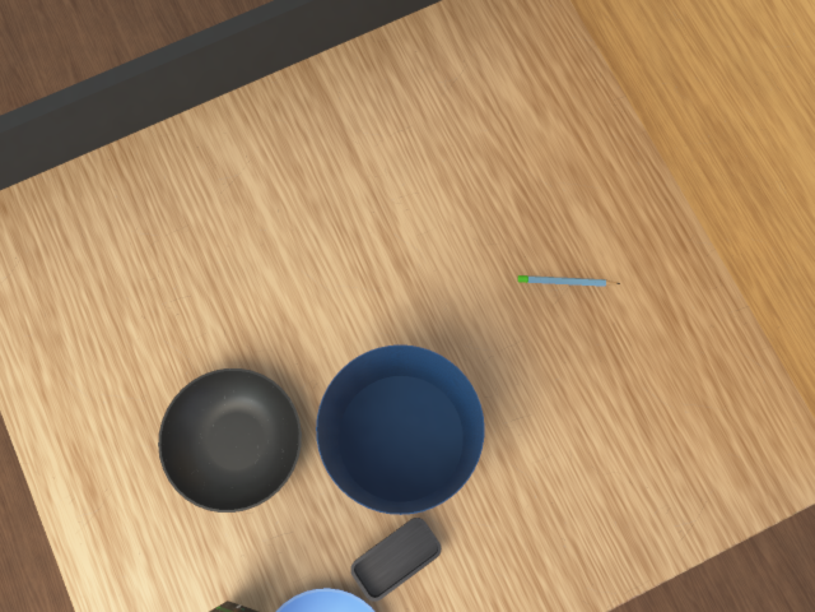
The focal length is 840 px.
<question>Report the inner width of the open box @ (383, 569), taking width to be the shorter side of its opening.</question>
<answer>Around 0.042 metres</answer>
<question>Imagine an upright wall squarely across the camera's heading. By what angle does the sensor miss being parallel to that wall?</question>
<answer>Around 77°</answer>
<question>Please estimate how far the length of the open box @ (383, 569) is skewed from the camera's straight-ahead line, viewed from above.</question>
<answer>Around 54°</answer>
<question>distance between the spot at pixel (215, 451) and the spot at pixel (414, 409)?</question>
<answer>Around 0.235 metres</answer>
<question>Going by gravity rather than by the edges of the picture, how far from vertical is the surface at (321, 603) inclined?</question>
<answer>Around 52°</answer>
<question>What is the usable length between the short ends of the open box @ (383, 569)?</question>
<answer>Around 0.091 metres</answer>
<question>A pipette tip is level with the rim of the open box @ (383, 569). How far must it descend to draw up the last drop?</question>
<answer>Around 0.022 metres</answer>
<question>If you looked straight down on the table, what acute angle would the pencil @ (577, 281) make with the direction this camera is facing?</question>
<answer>Around 88°</answer>
